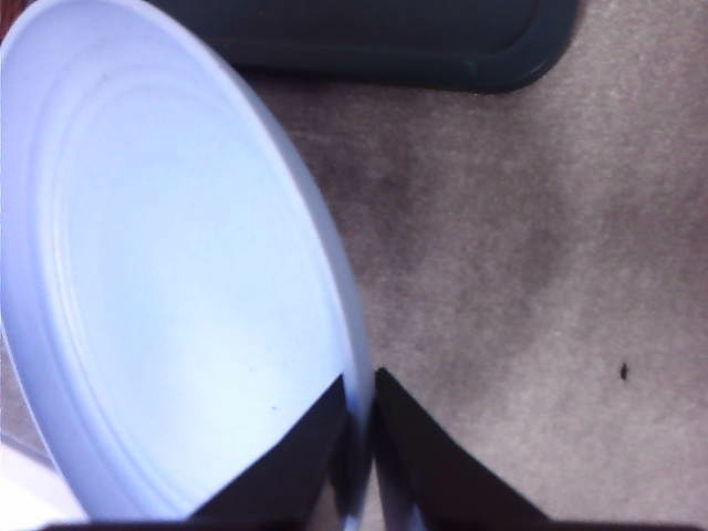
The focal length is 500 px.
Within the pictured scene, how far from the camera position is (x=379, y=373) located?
12.1cm

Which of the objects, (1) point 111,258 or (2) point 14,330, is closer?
(1) point 111,258

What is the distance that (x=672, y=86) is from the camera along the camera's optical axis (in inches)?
6.45

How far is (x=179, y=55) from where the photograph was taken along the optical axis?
4.95 inches

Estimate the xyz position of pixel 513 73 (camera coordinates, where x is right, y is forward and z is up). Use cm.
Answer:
(5.3, 17.6, 6.7)

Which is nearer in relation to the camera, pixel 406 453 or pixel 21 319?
pixel 406 453

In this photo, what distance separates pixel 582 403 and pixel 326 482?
131 mm

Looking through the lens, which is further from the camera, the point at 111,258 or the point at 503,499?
the point at 111,258

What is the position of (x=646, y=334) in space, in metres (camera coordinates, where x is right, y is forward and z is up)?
(0.094, 0.167, -0.023)

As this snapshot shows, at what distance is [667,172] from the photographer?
0.540 feet

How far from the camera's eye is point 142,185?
0.163 metres

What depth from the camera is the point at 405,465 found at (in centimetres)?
7.9

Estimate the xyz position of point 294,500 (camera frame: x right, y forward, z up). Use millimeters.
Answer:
(-9, 69, -32)

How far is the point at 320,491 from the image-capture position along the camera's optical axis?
71 mm

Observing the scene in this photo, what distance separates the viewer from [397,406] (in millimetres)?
101

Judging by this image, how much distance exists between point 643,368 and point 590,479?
0.043m

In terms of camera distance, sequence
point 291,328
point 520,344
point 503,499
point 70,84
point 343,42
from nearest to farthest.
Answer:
1. point 503,499
2. point 291,328
3. point 70,84
4. point 520,344
5. point 343,42

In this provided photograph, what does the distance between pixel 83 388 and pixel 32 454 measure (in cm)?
11.6

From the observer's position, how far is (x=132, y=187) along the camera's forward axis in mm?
168

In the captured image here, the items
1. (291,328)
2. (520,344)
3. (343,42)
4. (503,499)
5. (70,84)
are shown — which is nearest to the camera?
(503,499)

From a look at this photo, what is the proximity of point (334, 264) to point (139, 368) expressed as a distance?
0.457 ft

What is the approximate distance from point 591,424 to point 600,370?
0.063 ft
